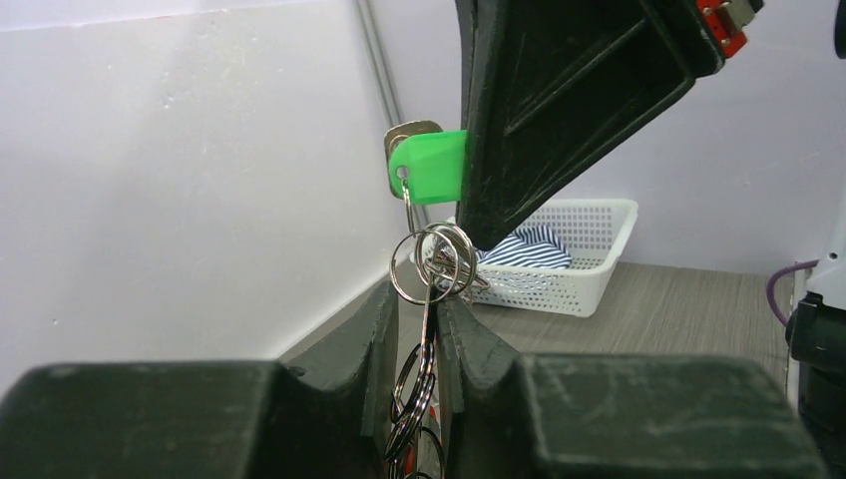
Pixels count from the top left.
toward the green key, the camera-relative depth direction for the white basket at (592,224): closer
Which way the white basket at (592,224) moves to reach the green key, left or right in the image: left.
